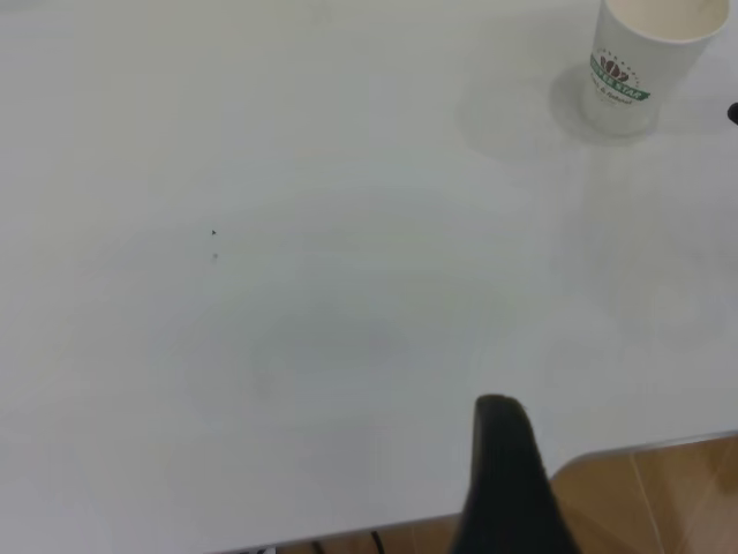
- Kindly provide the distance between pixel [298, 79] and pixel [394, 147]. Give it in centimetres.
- ~10.9 centimetres
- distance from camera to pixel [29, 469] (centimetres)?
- ~46.5 centimetres
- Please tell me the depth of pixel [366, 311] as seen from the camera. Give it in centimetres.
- ~51.3 centimetres
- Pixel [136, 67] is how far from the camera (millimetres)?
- ~616 millimetres
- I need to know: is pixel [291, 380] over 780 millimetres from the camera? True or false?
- False
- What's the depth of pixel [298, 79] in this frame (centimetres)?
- ~61.0 centimetres
